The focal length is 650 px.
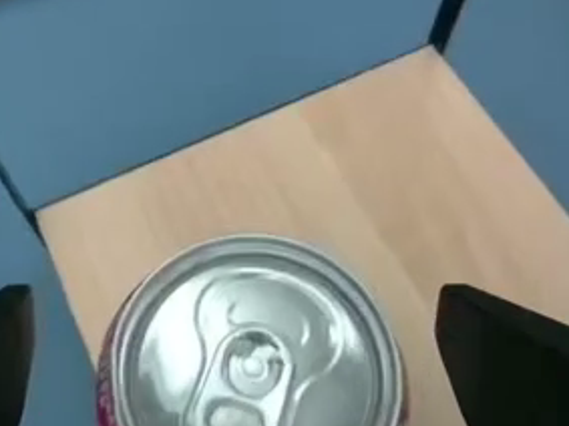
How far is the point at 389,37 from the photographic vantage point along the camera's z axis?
0.376m

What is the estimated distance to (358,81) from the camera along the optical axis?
308mm

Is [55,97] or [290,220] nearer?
[290,220]

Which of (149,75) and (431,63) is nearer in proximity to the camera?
(431,63)

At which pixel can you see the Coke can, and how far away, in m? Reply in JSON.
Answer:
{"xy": [252, 390], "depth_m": 0.124}

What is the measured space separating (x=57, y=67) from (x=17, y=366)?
0.972 feet

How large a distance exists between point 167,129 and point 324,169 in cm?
9.7

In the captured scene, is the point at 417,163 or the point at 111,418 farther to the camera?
the point at 417,163

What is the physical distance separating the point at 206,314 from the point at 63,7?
1.011ft

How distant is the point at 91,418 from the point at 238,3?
0.247 metres

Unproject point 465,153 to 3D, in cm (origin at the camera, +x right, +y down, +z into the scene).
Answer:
(7.5, -2.6, 29.4)

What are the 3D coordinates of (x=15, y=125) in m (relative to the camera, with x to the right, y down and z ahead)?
(-0.146, -0.047, 0.333)

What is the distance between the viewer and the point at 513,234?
10.97 inches

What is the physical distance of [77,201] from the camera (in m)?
0.270

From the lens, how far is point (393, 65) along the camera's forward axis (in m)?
0.313

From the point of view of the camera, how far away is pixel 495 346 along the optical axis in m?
0.096

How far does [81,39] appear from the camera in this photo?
1.192 ft

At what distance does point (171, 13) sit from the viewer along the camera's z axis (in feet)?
1.233
